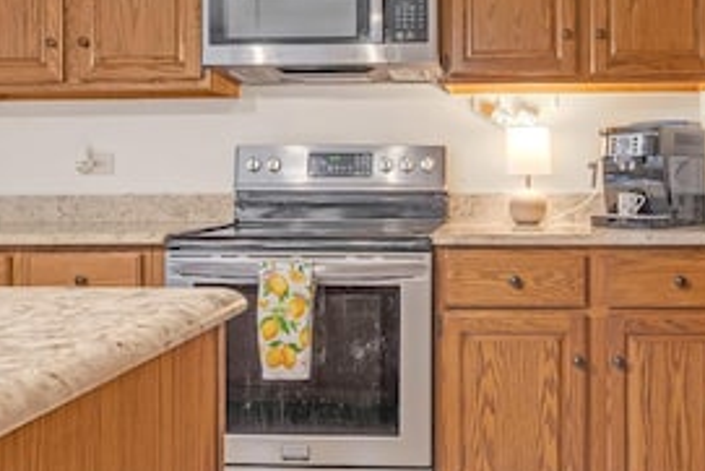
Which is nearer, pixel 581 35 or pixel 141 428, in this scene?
pixel 141 428

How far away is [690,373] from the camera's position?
246cm

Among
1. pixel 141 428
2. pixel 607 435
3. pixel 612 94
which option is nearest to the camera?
pixel 141 428

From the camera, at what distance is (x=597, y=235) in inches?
98.0

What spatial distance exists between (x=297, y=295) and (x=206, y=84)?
86 cm

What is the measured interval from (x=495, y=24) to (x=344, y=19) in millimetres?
490

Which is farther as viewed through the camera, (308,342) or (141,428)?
(308,342)

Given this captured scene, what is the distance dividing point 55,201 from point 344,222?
1.11 m

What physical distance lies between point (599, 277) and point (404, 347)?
0.60 meters

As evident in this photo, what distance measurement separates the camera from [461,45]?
2782 millimetres

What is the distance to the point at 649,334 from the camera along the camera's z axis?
2471 mm

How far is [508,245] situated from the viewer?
252 centimetres

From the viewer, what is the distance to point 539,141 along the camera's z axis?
2.96 m

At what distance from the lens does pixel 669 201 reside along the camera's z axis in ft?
8.87

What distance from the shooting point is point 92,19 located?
3.01 metres

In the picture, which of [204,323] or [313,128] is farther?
[313,128]

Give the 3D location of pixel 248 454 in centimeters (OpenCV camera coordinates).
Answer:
(-29, 62, 265)

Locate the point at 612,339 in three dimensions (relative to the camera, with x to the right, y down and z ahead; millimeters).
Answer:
(752, 297, 2486)

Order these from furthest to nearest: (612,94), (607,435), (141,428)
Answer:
(612,94) > (607,435) > (141,428)

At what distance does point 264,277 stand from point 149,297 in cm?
146

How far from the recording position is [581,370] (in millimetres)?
2503

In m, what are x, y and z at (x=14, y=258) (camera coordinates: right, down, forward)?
(-1.02, 0.06, 2.82)

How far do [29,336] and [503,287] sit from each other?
6.00ft
